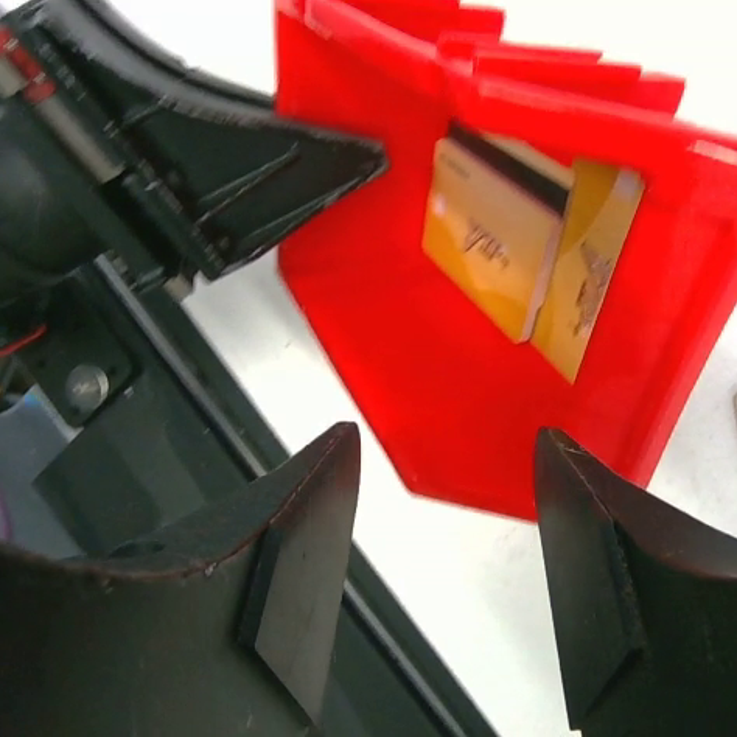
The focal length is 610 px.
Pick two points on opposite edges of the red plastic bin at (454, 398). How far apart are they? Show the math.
Actual size ≈ 12.3 cm
Opposite edges: (398, 472), (553, 50)
Apparent size = √((553 − 398)² + (472 − 50)²) = 450 px
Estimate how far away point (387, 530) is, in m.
0.361
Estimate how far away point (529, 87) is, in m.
0.132
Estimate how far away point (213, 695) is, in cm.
6.4
